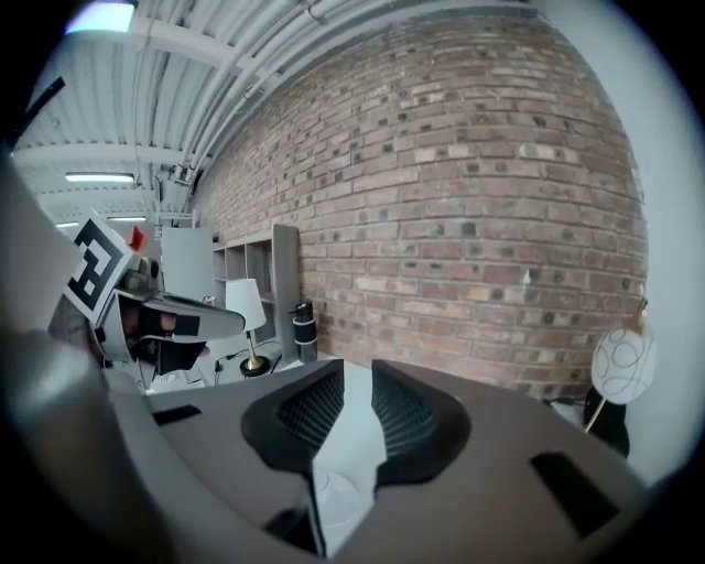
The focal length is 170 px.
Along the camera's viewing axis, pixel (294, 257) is 72.9 cm out.
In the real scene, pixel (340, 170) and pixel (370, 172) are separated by 13.5 cm, point to point.
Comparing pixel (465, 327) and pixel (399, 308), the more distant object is pixel (399, 308).
